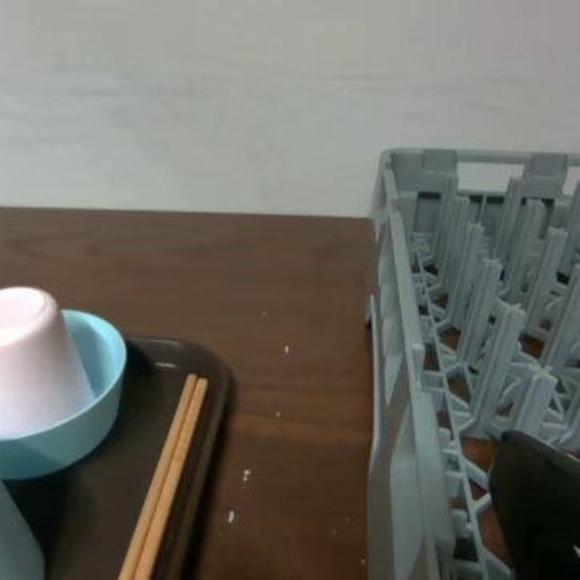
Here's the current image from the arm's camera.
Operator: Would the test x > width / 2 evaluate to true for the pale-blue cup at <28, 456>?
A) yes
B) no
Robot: B
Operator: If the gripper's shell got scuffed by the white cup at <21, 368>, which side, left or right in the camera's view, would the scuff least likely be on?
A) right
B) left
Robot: A
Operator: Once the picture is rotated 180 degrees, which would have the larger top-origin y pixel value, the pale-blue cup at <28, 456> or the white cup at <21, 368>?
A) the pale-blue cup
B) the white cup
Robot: B
